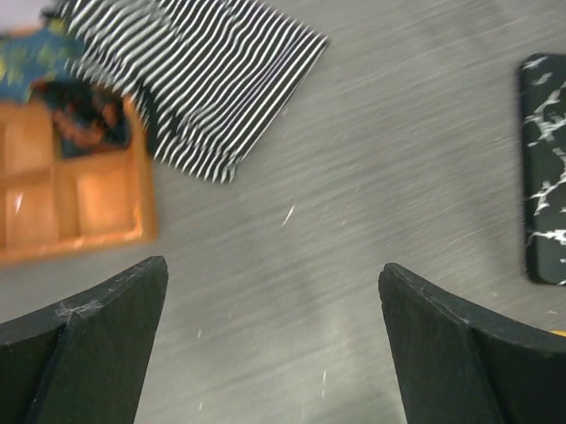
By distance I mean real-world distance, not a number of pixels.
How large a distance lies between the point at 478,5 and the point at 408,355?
1.673 feet

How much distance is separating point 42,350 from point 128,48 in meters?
0.420

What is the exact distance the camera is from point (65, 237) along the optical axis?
15.50 inches

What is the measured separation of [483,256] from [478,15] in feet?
0.973

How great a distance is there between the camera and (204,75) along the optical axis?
0.444m

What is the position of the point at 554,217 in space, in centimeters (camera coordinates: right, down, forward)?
(28.5, 0.6, 39.7)

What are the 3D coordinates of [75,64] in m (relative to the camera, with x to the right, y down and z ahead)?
(-0.226, -0.162, 0.411)

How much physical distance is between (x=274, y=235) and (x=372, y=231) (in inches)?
4.23

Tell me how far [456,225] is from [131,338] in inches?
15.27

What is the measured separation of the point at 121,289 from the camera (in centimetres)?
10.3

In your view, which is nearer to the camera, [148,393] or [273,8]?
[148,393]

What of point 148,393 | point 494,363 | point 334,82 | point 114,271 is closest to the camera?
point 494,363

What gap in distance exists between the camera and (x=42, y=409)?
0.223ft

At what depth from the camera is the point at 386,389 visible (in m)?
0.384

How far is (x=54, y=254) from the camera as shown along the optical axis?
0.423 metres

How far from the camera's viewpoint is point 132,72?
411 mm

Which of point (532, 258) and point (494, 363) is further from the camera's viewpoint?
point (532, 258)

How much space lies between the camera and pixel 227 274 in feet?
1.352

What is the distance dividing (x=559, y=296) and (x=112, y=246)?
0.488 m

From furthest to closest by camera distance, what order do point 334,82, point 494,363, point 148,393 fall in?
point 334,82
point 148,393
point 494,363

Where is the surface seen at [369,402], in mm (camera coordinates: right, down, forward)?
(88, 195, 382)

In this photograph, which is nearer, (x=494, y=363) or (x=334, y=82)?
(x=494, y=363)

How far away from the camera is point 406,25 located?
1.542ft
